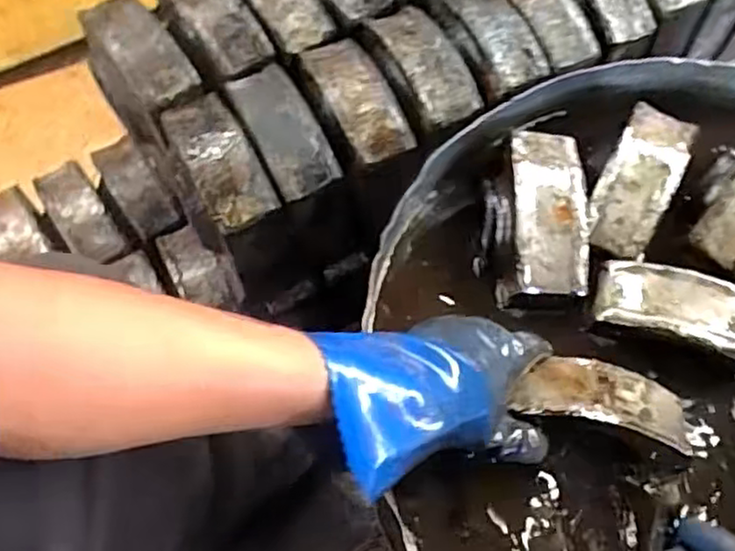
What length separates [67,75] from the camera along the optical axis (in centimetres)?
109.9

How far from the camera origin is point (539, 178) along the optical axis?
59.1cm

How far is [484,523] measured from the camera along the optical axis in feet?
1.672

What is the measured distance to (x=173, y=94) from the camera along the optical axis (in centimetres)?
69.6

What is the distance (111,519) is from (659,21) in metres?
0.711

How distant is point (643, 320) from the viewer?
1.774ft

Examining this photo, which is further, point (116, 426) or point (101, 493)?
point (101, 493)

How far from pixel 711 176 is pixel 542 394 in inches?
10.98

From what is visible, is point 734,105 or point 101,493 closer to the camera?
point 101,493

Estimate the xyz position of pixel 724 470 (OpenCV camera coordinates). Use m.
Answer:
(0.279, 0.153, 0.519)

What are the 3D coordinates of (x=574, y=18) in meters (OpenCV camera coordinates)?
(0.216, -0.267, 0.726)

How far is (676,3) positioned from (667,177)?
10.71 inches

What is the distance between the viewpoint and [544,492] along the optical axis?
1.712 ft

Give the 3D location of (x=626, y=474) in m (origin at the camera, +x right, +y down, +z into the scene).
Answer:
(0.201, 0.154, 0.520)

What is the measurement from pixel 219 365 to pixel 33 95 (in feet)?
2.933

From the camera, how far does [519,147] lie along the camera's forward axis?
0.598 m

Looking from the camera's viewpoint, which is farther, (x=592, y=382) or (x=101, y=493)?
(x=592, y=382)

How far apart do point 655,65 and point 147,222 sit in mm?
576

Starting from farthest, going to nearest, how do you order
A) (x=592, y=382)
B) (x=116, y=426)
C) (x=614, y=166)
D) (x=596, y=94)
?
(x=596, y=94)
(x=614, y=166)
(x=592, y=382)
(x=116, y=426)

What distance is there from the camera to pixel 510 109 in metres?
0.625

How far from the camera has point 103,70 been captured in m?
0.709

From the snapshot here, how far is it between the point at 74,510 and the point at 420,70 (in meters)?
0.492

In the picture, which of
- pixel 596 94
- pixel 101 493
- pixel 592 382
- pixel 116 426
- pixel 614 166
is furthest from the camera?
pixel 596 94
